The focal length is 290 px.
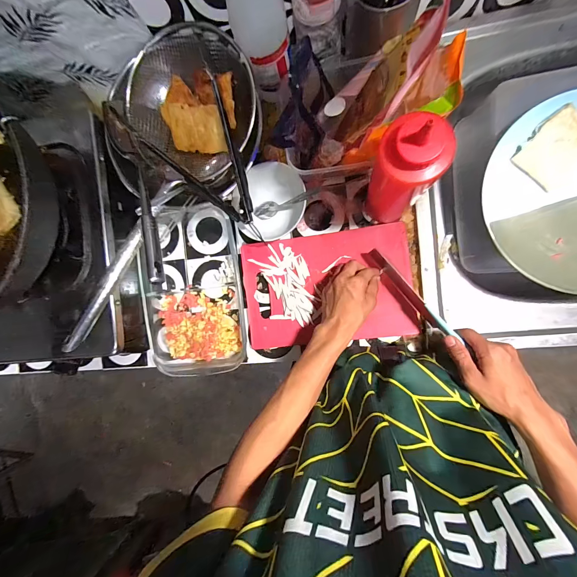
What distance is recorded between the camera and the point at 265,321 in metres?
0.509

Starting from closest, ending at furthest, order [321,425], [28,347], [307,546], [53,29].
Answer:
[307,546] → [321,425] → [53,29] → [28,347]

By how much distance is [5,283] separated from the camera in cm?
33.3

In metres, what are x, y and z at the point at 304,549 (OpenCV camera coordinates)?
(0.011, 0.188, 0.209)

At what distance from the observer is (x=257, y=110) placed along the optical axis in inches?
16.39

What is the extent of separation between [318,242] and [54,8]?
0.469m

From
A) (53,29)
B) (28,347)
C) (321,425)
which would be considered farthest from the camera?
(28,347)

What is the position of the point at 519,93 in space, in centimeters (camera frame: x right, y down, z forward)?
(31.3, -26.4, 39.3)

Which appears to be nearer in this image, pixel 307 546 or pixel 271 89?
pixel 307 546

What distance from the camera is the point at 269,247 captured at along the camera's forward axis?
501 mm

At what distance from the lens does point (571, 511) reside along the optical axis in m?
0.298

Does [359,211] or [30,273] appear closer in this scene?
[30,273]

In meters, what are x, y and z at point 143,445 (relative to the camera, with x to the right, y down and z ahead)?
(-0.701, 0.758, 1.405)

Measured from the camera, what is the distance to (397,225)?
47.2 cm

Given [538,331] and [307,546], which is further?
[538,331]

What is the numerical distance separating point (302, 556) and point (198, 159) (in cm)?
51.5

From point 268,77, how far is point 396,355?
444mm

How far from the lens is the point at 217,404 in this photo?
1.302 metres

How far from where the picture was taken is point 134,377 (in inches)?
55.14

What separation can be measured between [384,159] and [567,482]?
38.5cm

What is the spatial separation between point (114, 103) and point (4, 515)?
1.883 metres

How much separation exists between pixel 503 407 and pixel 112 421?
178.9cm

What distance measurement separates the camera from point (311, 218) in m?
0.490
